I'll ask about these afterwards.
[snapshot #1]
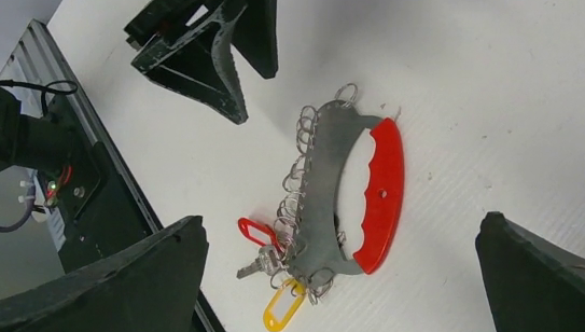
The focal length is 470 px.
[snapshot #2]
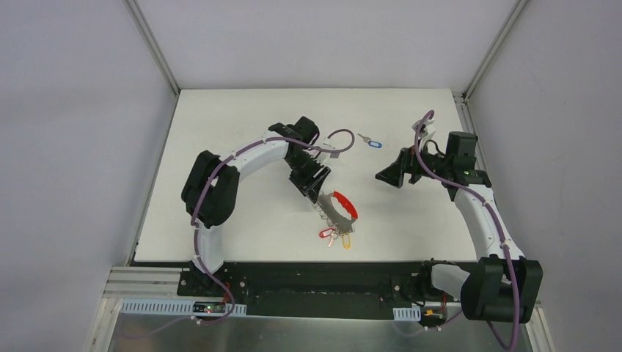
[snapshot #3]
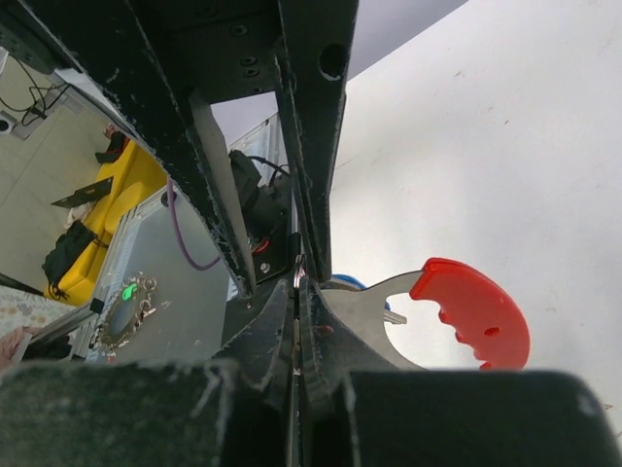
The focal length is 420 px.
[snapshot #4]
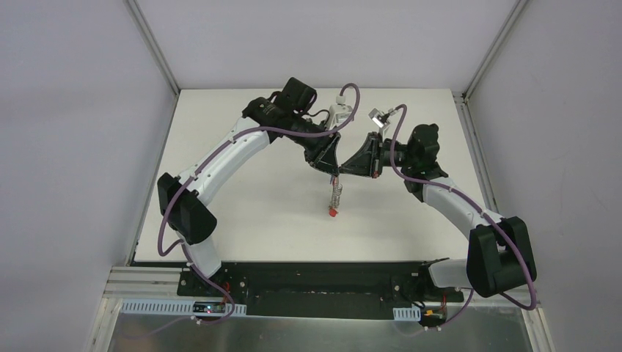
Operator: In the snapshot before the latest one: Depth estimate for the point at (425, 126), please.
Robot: Roughly 55.1 cm from the viewpoint.
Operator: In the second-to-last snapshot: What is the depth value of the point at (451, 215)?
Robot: That's 44.7 cm.
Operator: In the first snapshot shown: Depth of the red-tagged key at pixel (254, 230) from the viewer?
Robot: 41.3 cm, roughly.
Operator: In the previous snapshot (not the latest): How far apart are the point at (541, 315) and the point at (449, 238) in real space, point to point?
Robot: 12.1 cm or so.
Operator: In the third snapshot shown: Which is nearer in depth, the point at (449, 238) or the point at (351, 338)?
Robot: Looks like the point at (351, 338).
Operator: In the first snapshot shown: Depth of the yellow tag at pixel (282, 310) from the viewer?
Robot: Its depth is about 37.5 cm.
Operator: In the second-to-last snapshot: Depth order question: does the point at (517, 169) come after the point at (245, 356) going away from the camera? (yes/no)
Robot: yes
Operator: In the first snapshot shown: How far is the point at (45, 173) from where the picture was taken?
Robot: The point at (45, 173) sits about 63.2 cm away.
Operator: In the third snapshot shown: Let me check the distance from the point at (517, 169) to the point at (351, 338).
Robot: Just about 40.2 cm.
